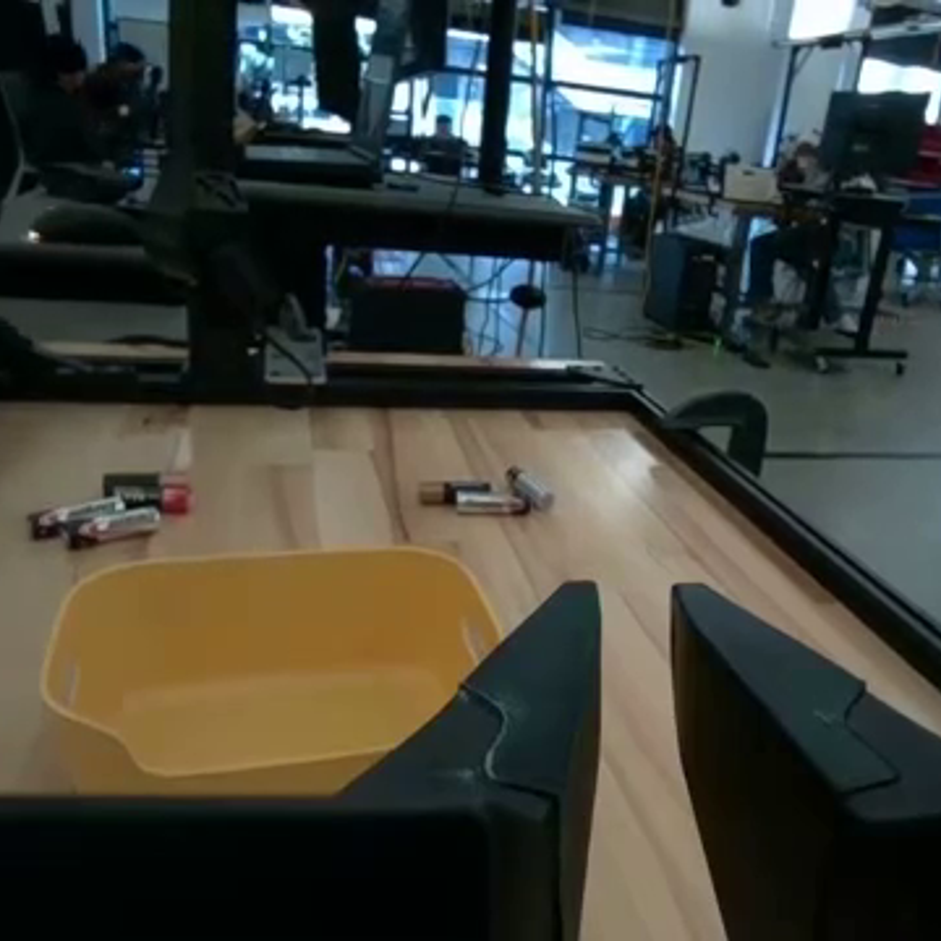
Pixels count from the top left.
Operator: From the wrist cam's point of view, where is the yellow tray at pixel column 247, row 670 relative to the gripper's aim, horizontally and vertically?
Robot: 5.6 inches to the left, 6.0 inches down
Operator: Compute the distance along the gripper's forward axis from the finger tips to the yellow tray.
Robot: 8.7 inches
